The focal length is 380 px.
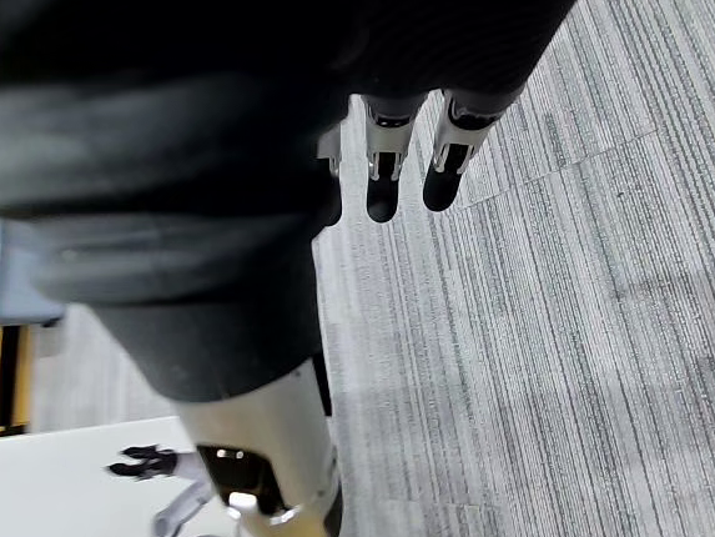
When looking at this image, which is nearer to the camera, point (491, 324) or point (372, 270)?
point (491, 324)

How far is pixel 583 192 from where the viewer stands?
0.500 metres

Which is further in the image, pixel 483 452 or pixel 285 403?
pixel 483 452

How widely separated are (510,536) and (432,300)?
13.73 inches

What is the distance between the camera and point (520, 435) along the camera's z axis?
1.667ft

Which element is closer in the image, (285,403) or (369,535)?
(285,403)

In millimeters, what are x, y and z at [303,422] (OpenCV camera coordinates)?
(-12, 35, 83)

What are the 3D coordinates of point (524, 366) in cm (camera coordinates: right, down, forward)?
(23.2, 13.6, 51.7)

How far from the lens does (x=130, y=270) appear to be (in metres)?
0.058

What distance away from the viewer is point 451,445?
22.60 inches

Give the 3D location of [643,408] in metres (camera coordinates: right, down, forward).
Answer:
(0.332, 0.163, 0.428)

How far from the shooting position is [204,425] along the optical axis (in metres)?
0.075

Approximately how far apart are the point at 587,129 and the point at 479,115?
520 millimetres

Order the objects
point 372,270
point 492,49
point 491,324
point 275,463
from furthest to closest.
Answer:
point 372,270, point 491,324, point 275,463, point 492,49

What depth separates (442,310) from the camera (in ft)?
2.019

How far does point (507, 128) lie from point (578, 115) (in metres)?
0.098

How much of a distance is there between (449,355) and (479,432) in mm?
119

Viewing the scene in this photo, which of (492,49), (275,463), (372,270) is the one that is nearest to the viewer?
(492,49)

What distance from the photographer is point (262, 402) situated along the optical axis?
0.074 metres

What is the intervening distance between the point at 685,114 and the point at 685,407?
1.105 ft

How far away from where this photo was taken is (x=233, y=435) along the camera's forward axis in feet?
0.250

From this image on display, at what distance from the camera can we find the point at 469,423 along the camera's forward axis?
558 mm

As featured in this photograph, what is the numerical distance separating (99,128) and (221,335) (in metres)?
0.036
